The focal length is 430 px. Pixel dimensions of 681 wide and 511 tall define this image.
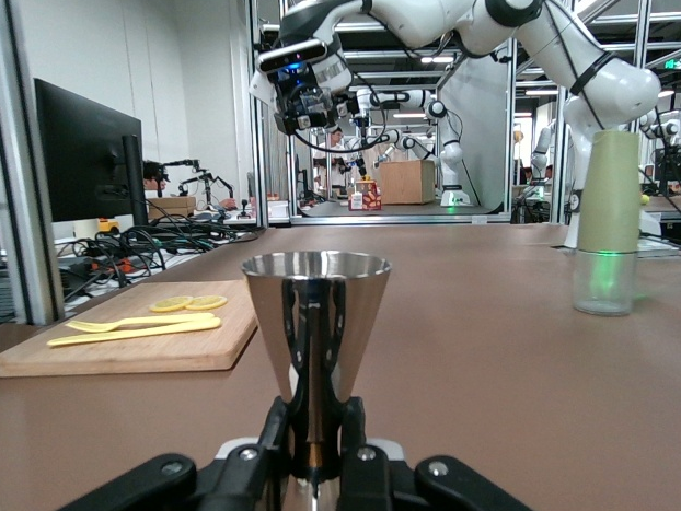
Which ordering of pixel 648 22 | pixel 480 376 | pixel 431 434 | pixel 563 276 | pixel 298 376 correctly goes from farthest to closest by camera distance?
pixel 648 22
pixel 563 276
pixel 480 376
pixel 431 434
pixel 298 376

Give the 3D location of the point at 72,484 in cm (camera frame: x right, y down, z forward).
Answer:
(-16.6, 14.2, 25.9)

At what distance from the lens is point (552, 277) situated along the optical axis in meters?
0.763

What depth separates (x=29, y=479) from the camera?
26.5cm

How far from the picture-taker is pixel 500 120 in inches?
95.77

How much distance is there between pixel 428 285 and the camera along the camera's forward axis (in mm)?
734

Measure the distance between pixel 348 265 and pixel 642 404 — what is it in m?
0.316

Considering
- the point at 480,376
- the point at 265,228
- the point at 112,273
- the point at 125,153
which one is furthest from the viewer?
the point at 265,228

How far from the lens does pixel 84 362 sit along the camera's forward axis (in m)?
0.410

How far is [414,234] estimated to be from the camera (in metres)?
1.459

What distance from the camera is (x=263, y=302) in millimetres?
120

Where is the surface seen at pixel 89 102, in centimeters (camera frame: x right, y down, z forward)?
(-66.8, -40.7, 112.9)

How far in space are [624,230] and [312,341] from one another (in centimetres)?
55.3

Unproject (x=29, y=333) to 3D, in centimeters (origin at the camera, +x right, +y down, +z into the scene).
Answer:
(-37.6, 9.4, 50.9)

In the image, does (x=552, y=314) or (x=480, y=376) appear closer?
(x=480, y=376)

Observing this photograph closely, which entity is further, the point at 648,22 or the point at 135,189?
the point at 648,22

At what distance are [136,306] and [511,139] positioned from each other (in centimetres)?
218.7

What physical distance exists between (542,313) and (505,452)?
0.334 meters

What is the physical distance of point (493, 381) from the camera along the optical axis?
14.82 inches

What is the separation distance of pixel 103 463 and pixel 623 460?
33.8cm

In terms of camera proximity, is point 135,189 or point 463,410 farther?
point 135,189

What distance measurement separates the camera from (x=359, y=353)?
13.0 centimetres

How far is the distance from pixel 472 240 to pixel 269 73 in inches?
31.87
